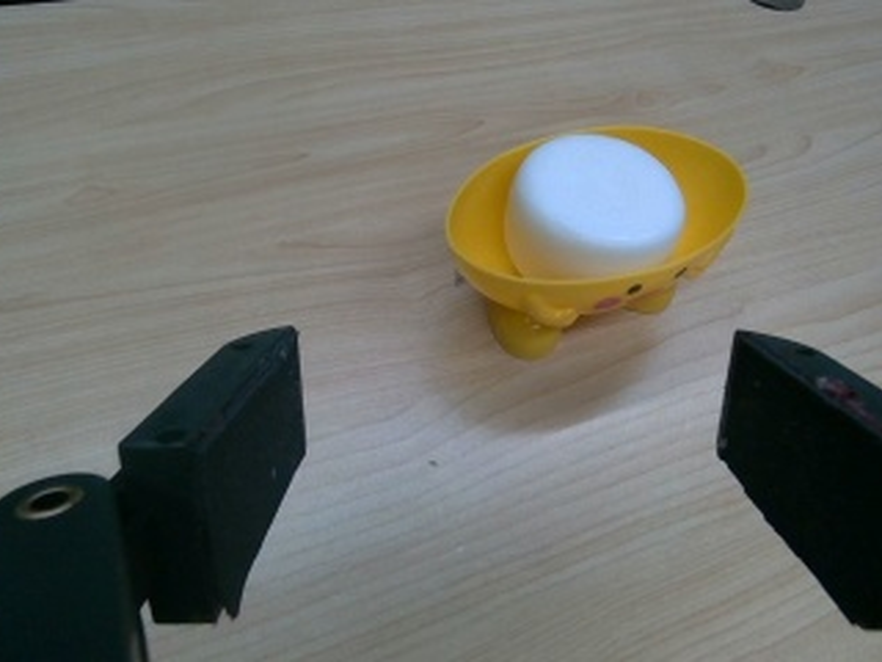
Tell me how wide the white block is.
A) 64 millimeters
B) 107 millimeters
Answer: A
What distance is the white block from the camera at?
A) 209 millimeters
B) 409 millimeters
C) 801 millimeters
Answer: A
